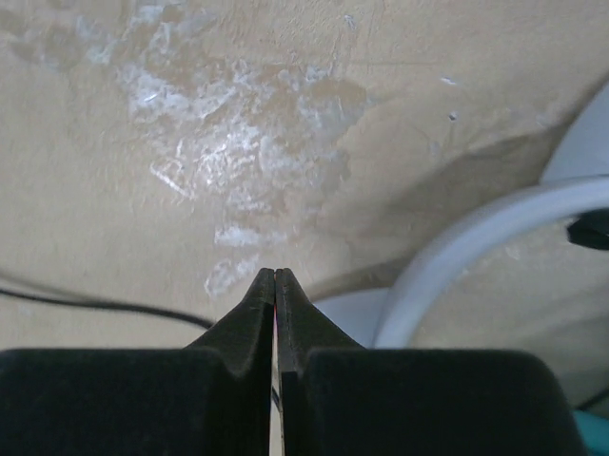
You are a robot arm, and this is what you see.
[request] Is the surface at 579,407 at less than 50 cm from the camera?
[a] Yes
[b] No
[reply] a
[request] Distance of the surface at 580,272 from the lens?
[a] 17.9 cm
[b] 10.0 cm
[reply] a
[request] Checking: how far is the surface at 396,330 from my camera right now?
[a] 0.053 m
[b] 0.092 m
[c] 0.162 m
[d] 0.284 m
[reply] c
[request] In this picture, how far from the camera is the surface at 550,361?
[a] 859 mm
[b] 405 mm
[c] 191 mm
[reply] c
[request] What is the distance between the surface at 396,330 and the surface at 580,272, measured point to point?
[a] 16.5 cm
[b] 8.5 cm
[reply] b
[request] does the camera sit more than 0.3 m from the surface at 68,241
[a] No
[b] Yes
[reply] a
